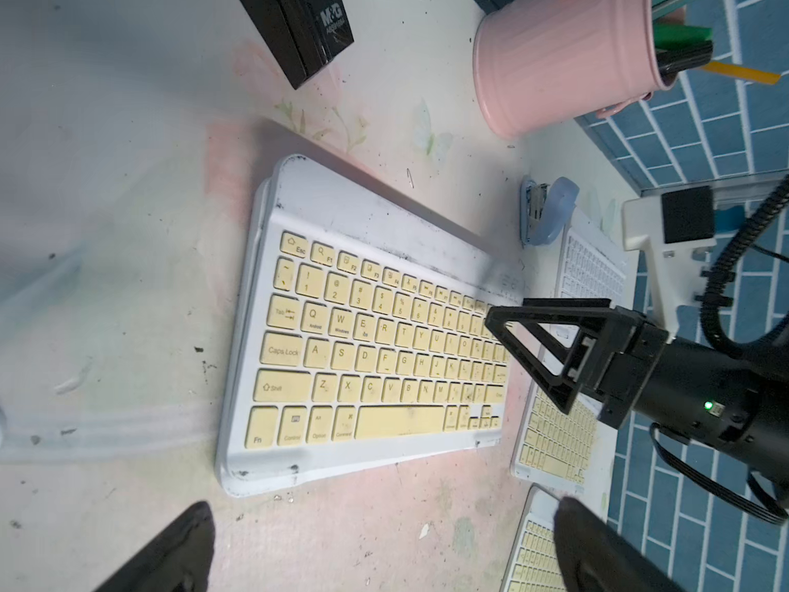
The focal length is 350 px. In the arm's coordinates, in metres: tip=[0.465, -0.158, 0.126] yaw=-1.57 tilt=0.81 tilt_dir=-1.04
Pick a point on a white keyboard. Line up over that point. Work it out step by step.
White keyboard: at (369, 378)
Going straight down, the gripper lands at: (254, 408)
Error right in the image ~ 0.068 m
Error up in the image ~ -0.001 m
Image right, in the arm's axes = (cos(yaw), sin(yaw)) = (cos(-1.57), sin(-1.57)) = (0.001, -1.000)
Image up, in the arm's axes = (-sin(yaw), cos(yaw)) = (1.000, 0.001)
Move = error right * image right + error up * image up = 0.068 * (0.001, -1.000) + (-0.001) * (1.000, 0.001) = (-0.001, -0.068) m
Target = tip + move = (0.465, -0.158) + (-0.001, -0.068) = (0.464, -0.226) m
Distance to move = sqrt((-0.001)**2 + (-0.068)**2) = 0.068 m
Lined up before the move (within 0.02 m)? 0.068 >= 0.02, so no
